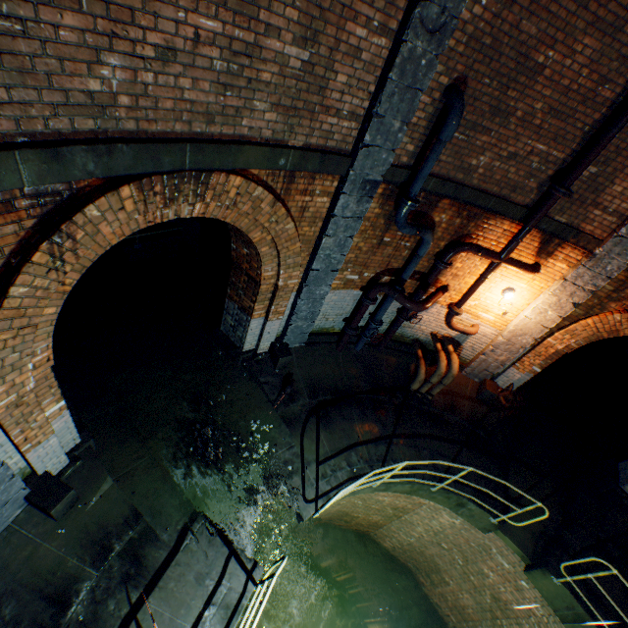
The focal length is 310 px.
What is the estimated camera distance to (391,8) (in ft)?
11.6

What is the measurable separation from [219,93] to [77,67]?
4.06 ft

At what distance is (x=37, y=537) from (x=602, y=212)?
10.5 metres

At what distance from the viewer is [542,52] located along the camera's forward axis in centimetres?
442

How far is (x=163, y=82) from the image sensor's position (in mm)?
2730

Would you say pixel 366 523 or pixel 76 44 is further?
pixel 366 523

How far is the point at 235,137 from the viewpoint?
11.7 feet

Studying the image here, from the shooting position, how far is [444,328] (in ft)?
27.4

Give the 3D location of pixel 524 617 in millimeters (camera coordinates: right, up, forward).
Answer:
(4949, -7141, 7383)

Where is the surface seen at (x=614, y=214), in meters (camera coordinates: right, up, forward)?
(5.66, 1.87, 5.91)

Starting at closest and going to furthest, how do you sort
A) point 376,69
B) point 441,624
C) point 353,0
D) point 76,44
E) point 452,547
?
point 76,44, point 353,0, point 376,69, point 452,547, point 441,624

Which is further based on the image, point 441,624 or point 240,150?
point 441,624

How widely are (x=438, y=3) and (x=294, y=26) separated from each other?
173 centimetres

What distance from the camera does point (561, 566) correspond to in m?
6.15

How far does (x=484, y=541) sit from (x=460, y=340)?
4.92 m

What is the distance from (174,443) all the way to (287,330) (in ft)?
10.3

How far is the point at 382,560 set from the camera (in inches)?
427

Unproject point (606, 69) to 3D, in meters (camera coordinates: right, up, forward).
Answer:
(4.31, 3.60, 4.62)

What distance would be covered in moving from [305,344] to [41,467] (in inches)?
204

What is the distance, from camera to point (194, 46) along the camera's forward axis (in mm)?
2727

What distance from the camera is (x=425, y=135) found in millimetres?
4918

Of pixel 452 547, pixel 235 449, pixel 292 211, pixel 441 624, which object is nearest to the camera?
pixel 292 211

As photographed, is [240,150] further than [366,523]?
No
